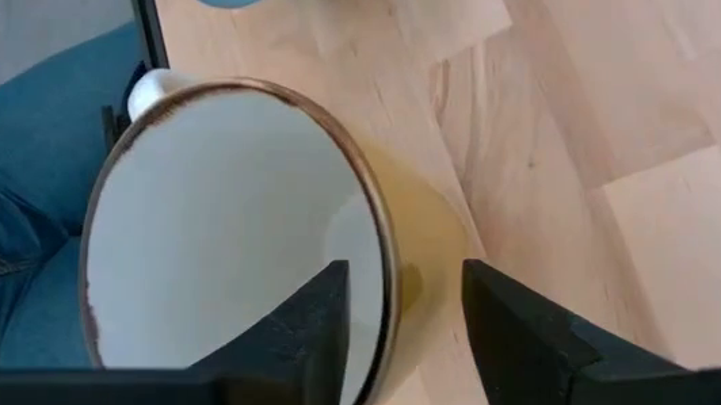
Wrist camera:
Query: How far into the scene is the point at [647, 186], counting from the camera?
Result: about 6.4 in
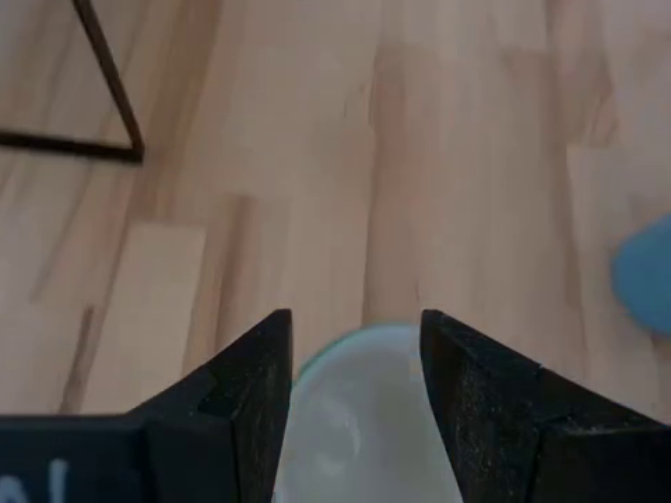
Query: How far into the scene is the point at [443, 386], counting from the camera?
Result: about 3.6 in
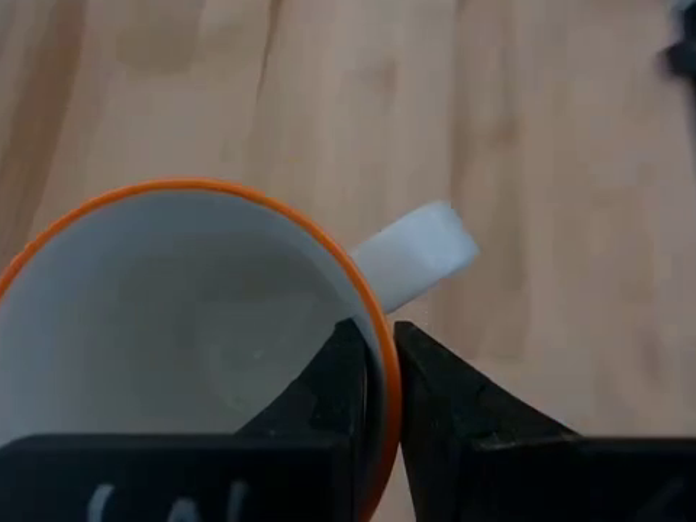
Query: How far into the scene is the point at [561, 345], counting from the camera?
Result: about 11.6 in
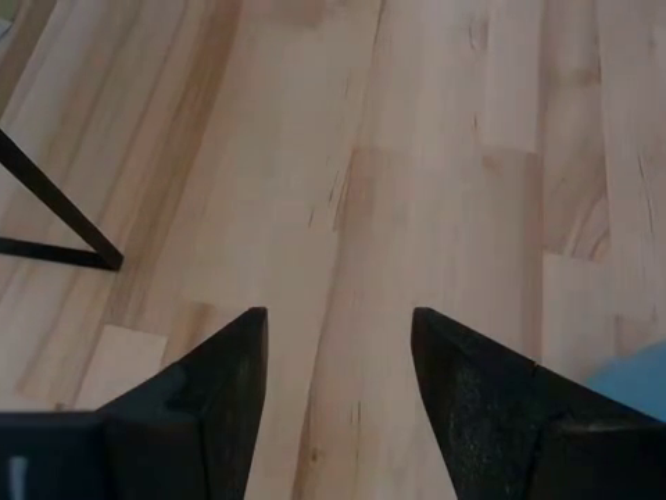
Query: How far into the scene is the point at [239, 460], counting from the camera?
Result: about 3.1 in
